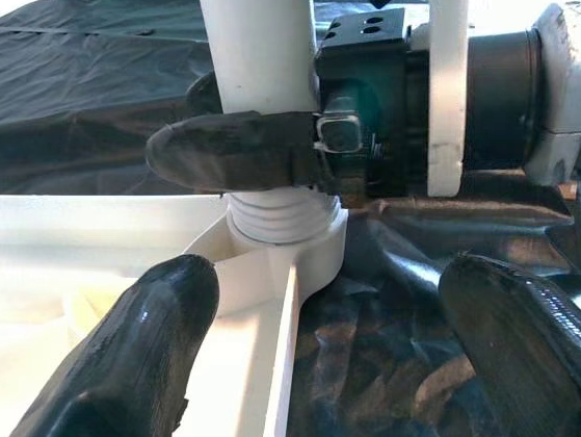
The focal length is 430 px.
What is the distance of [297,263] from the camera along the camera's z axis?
0.627 feet

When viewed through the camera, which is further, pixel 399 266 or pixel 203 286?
pixel 399 266

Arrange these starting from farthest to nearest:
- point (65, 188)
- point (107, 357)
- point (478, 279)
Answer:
point (65, 188) → point (478, 279) → point (107, 357)

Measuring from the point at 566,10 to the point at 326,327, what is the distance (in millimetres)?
143

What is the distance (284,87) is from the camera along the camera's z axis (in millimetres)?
141

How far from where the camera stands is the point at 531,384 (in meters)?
0.066

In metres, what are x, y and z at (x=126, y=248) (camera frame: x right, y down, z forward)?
(-0.094, 0.017, 0.242)

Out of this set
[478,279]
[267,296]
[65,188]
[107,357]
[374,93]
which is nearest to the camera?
[107,357]

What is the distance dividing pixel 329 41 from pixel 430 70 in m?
0.034

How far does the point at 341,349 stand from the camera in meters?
0.182

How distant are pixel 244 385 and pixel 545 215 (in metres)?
0.179

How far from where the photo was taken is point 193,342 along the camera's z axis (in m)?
0.087

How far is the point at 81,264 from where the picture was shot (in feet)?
0.768

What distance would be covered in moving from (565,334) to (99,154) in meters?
0.334

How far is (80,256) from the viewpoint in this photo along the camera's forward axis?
0.790 ft

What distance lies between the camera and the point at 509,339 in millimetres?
72

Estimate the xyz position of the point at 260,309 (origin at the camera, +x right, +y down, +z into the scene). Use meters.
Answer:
(-0.014, 0.042, 0.194)

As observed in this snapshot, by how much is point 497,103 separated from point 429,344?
0.348ft

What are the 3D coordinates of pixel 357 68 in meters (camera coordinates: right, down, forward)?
(0.019, -0.043, 0.123)

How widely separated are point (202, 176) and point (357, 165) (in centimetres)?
5.1

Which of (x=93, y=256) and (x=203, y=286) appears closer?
(x=203, y=286)

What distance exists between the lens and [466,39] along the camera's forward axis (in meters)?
0.107

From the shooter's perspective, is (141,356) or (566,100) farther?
(566,100)
